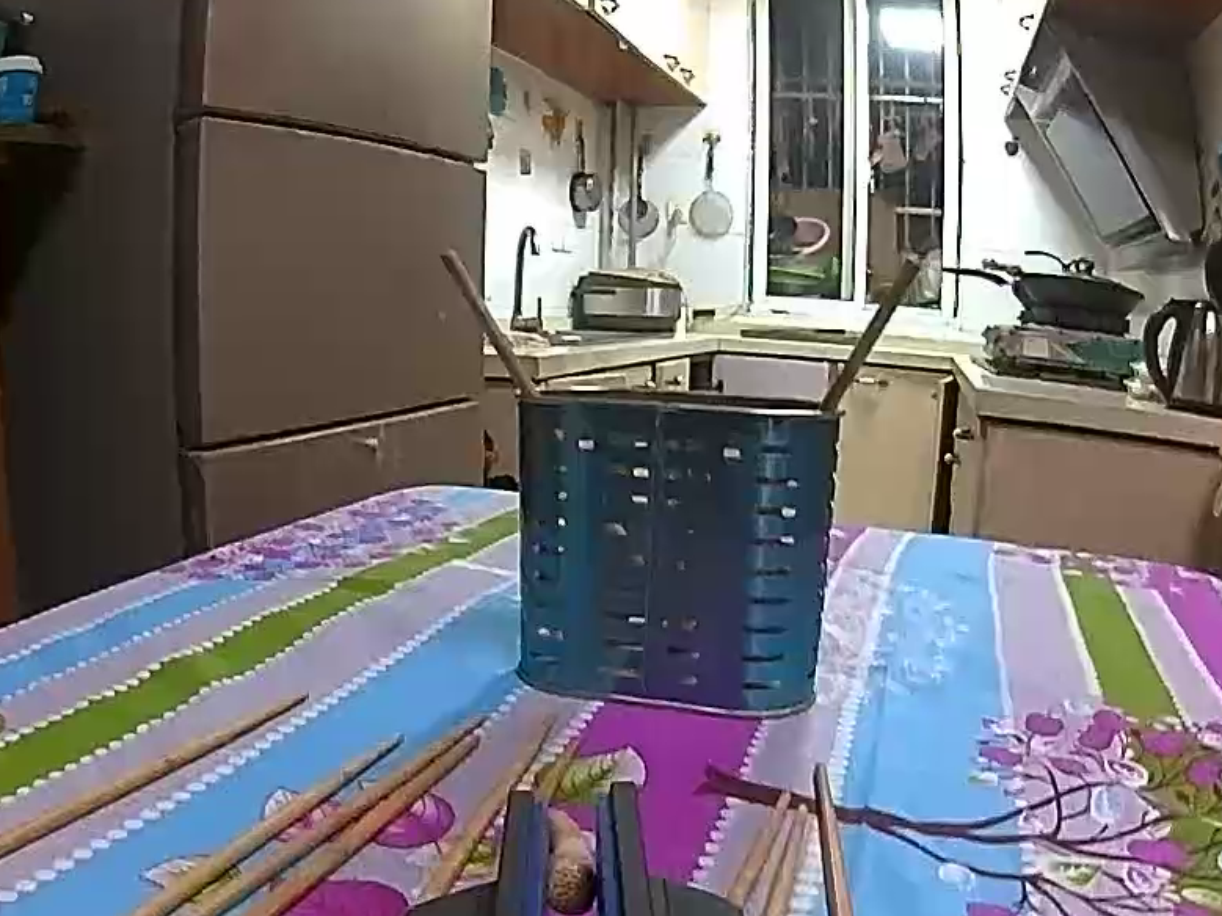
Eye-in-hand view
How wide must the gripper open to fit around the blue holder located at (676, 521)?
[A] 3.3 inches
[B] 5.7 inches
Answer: [B]
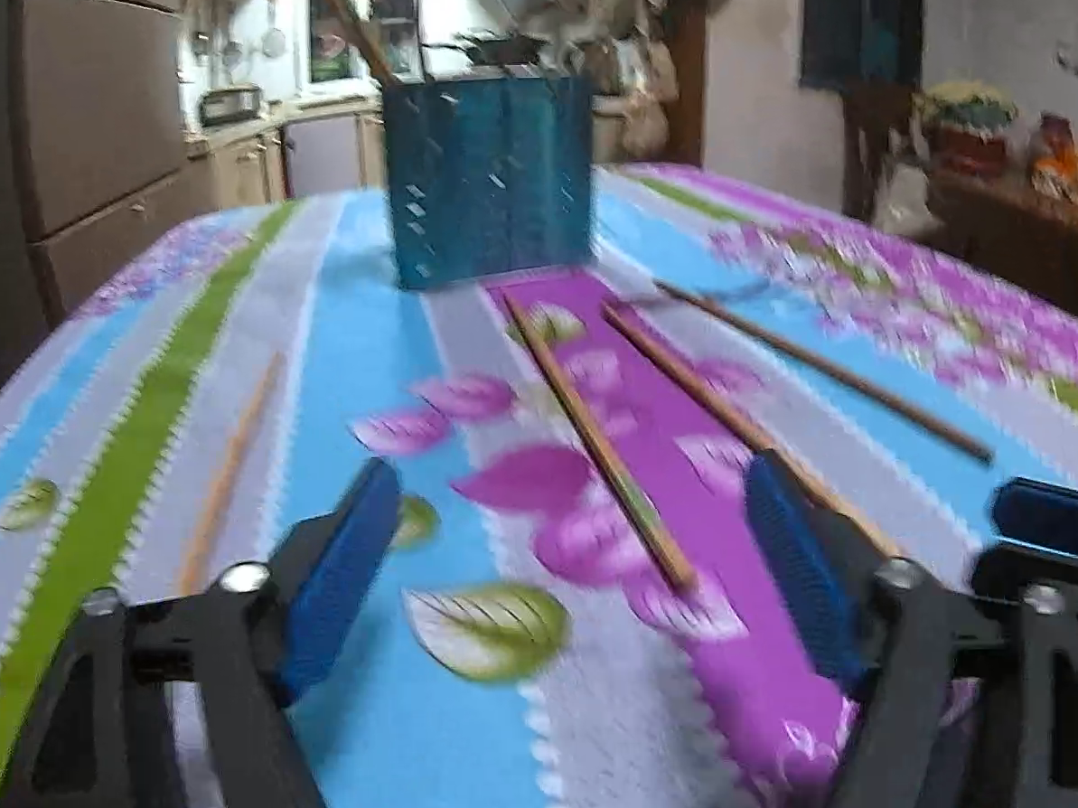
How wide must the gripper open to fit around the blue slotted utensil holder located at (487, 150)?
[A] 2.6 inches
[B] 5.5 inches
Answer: [B]
